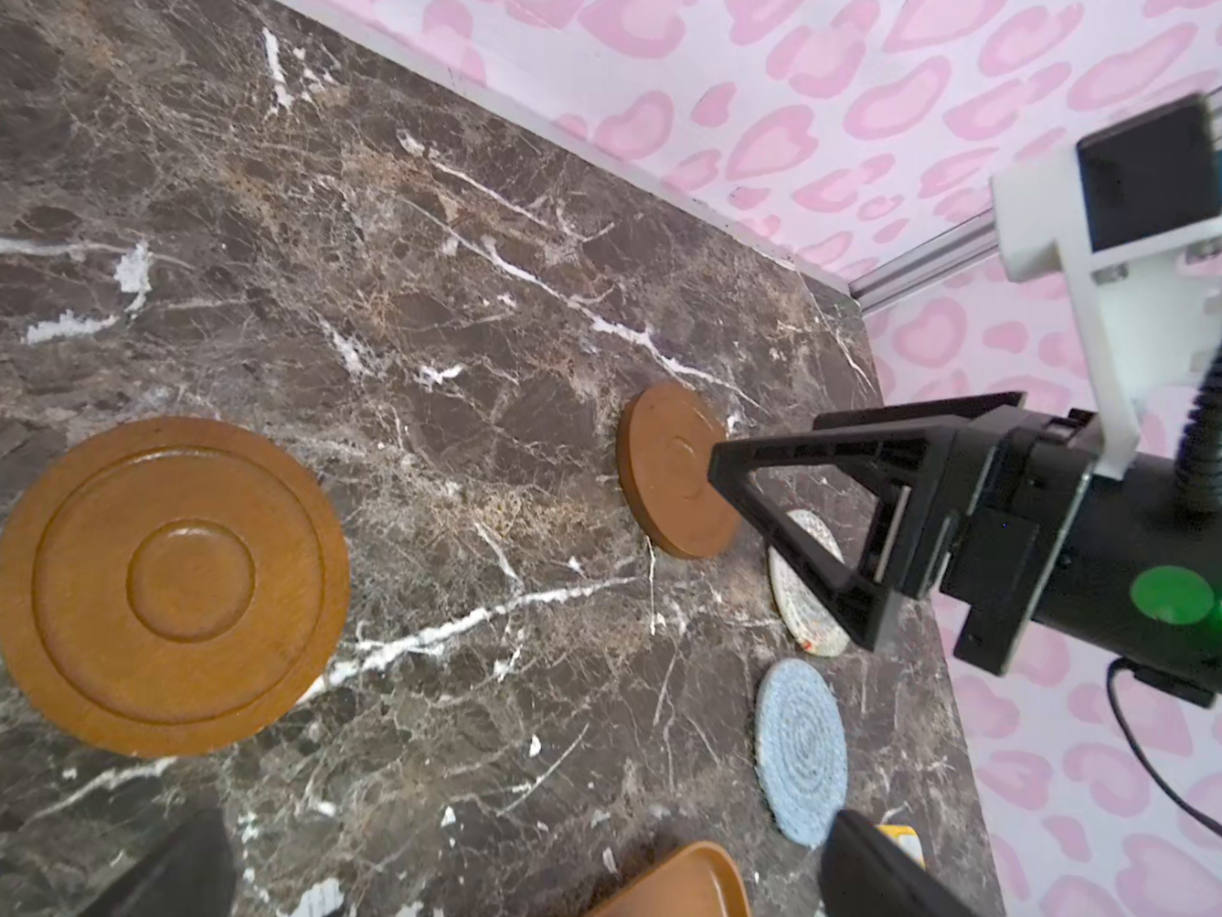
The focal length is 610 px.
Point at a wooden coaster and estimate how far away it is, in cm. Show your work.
Pixel: (169, 580)
Endpoints: (106, 431), (233, 741)
Size in pixels = √((233 − 106)² + (741 − 431)²) = 335 px
Real size ≈ 10.7 cm
Depth = focal length × real size ÷ size in pixels = 610 × 10.7 ÷ 335 = 19.5 cm
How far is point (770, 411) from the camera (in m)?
0.50
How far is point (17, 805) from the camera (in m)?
0.18
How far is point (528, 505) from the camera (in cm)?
32.2
